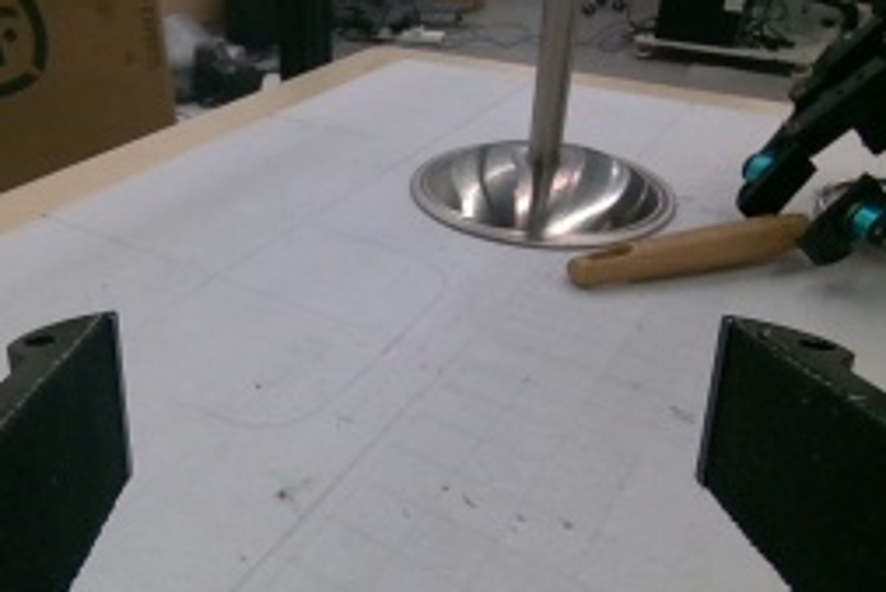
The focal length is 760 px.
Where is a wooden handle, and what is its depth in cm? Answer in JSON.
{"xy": [719, 246], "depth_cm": 36.5}
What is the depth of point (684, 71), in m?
2.933
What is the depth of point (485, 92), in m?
0.673
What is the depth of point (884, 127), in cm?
37.6
